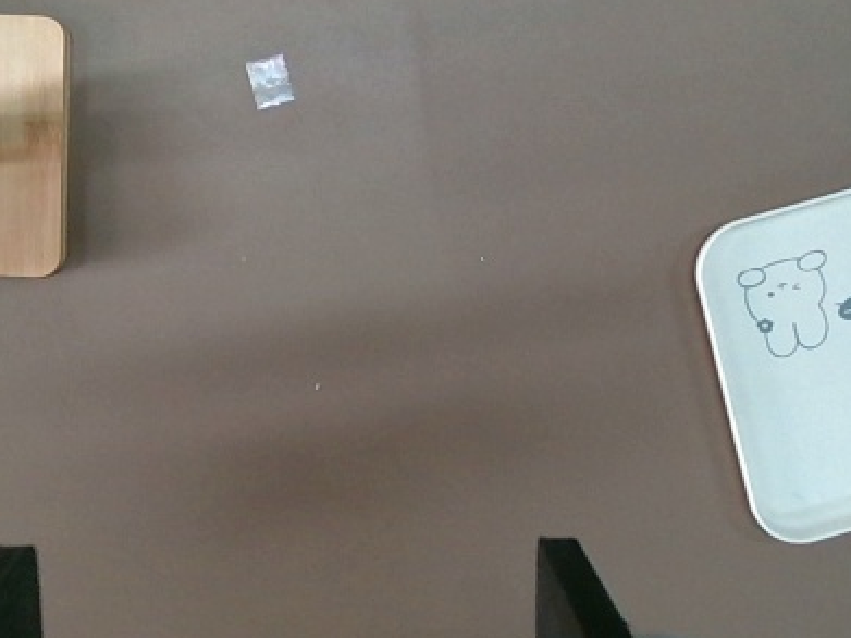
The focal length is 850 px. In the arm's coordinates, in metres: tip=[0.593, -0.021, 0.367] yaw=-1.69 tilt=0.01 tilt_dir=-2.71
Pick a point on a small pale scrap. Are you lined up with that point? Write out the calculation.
Small pale scrap: at (268, 79)
Spot straight below the gripper: (328, 283)
Offset right in the picture ≈ -0.034 m
Offset up in the picture ≈ 0.129 m
Picture right, in the arm's axes = (cos(yaw), sin(yaw)) = (cos(-1.69), sin(-1.69)) = (-0.119, -0.993)
Picture up, in the arm's axes = (-sin(yaw), cos(yaw)) = (0.993, -0.119)
Move = offset right × picture right + offset up × picture up = -0.034 × (-0.119, -0.993) + 0.129 × (0.993, -0.119) = (0.132, 0.018) m
Goal = tip + move = (0.593, -0.021) + (0.132, 0.018) = (0.725, -0.003) m
Distance to move = √(0.132² + 0.018²) = 0.133 m
Lined up (within 0.02 m)? 0.133 ≥ 0.02, so no
